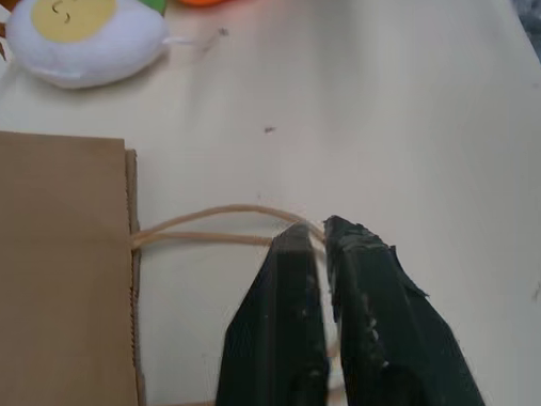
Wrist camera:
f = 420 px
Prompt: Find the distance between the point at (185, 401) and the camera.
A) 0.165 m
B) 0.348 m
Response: A)

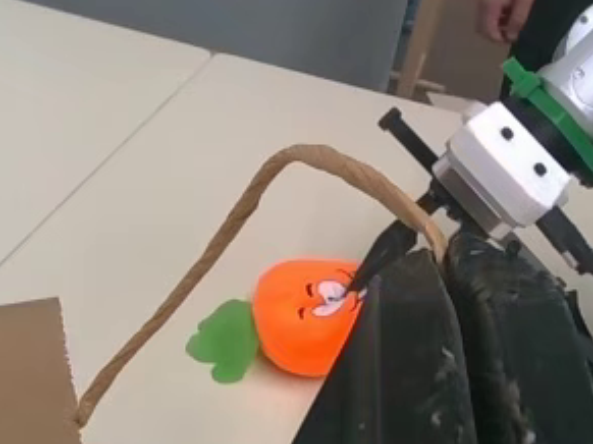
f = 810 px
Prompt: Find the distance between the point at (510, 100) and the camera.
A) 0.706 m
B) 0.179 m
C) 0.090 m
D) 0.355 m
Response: D)

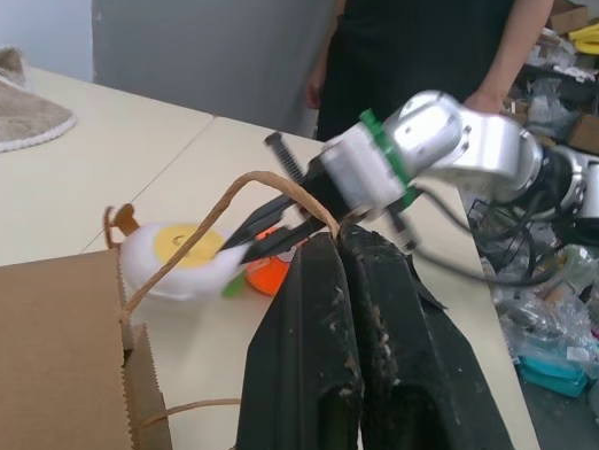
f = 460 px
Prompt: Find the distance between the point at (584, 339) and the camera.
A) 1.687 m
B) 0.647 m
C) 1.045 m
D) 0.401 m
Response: C)

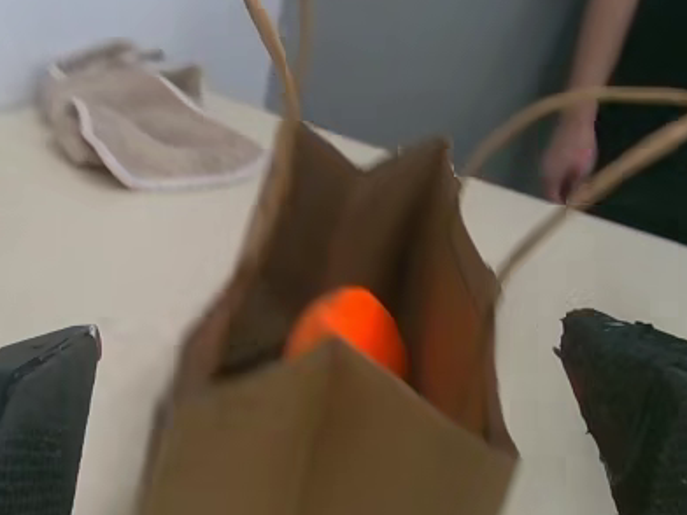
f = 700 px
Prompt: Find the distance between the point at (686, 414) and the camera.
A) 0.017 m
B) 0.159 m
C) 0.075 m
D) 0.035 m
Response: C)

